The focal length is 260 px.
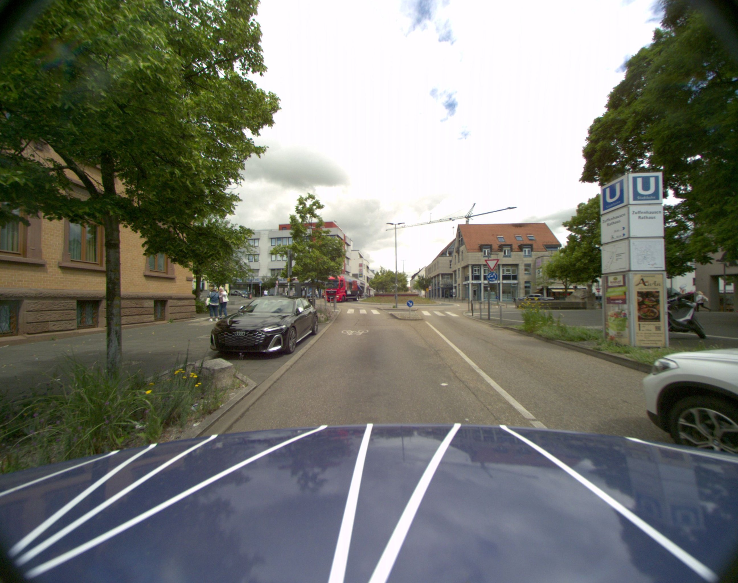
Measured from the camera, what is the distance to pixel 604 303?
21.0ft

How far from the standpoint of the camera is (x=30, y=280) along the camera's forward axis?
7006 mm

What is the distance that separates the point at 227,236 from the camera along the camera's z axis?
321 centimetres

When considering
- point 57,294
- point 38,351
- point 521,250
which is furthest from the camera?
point 521,250

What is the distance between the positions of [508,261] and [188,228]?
54.8 meters

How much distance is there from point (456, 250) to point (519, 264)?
503 inches

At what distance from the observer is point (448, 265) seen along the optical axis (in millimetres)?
66983

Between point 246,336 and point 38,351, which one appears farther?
point 38,351

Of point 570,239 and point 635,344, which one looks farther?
point 570,239

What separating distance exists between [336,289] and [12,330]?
98.5 feet

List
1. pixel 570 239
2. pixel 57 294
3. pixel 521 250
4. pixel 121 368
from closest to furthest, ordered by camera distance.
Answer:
pixel 121 368 → pixel 57 294 → pixel 570 239 → pixel 521 250

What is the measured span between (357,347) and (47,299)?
8.83 m

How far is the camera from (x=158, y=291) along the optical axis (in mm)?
11109

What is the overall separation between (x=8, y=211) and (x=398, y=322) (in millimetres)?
13441

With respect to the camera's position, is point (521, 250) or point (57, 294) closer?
point (57, 294)

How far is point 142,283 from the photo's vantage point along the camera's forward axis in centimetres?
1038

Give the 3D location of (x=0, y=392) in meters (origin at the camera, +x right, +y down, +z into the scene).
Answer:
(-5.98, 1.58, 4.19)

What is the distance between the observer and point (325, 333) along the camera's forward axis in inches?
423

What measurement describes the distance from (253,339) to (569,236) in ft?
113

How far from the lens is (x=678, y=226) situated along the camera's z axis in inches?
431

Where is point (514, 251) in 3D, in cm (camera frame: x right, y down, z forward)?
(2742, -814, 4916)

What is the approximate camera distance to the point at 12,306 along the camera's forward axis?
6731mm

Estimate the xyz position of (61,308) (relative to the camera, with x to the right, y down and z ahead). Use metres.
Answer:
(-9.10, 0.41, 7.62)
